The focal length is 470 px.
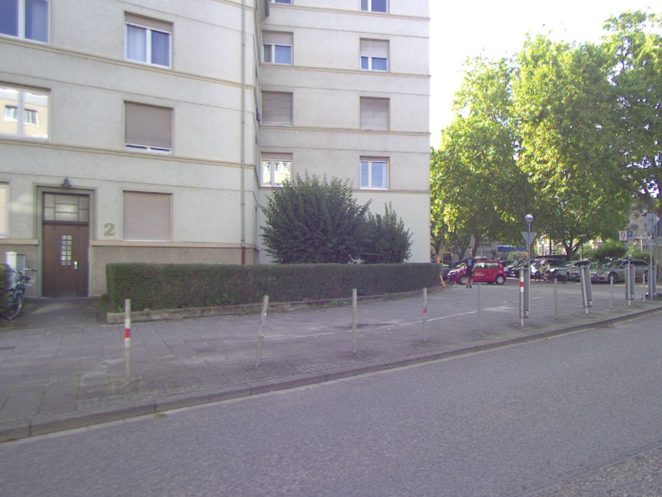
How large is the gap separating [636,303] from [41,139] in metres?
18.8

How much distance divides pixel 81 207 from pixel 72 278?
2.33 meters

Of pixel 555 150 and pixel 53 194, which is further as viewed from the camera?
pixel 555 150

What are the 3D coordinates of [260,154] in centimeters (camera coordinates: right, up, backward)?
(-352, 458, -2405)

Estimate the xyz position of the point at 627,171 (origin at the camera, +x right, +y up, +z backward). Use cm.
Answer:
(1983, 495, -3010)

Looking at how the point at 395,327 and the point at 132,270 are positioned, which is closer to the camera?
the point at 395,327

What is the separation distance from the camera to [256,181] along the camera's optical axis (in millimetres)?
23259

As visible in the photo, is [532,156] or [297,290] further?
[532,156]

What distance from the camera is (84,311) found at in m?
10.9

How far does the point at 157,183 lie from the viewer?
17.1 meters

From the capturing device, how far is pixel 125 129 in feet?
55.5

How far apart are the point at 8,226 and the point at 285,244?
8519 mm

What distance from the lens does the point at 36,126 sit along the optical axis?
1817cm

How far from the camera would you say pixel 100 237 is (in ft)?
53.3

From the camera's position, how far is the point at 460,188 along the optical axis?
47.9 m

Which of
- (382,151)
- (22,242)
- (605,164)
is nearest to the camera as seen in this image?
(22,242)

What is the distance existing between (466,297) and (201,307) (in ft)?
27.1

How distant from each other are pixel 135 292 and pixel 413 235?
55.6 feet

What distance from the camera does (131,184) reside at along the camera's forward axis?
1673 centimetres

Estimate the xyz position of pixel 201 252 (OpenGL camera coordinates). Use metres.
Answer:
(-4.77, -0.15, -17.75)

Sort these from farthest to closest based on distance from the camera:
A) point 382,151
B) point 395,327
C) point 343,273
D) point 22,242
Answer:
1. point 382,151
2. point 22,242
3. point 343,273
4. point 395,327

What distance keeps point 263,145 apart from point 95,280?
1080 centimetres

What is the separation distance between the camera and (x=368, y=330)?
28.3 feet
